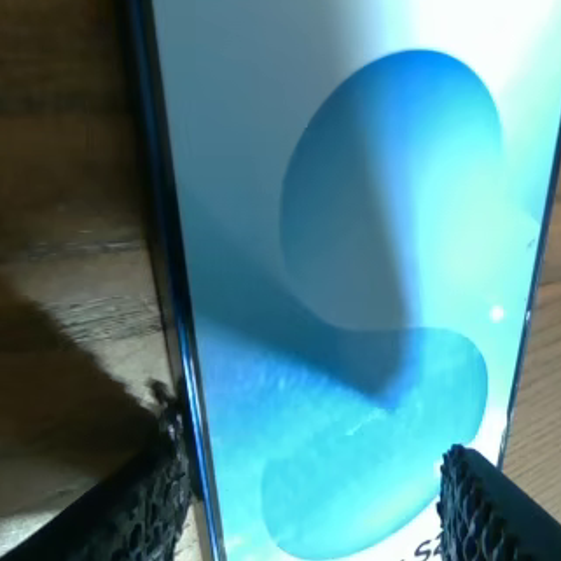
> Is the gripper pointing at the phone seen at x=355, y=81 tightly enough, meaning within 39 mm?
Nope.
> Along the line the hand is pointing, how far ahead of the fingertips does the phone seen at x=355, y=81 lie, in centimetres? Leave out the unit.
0.6
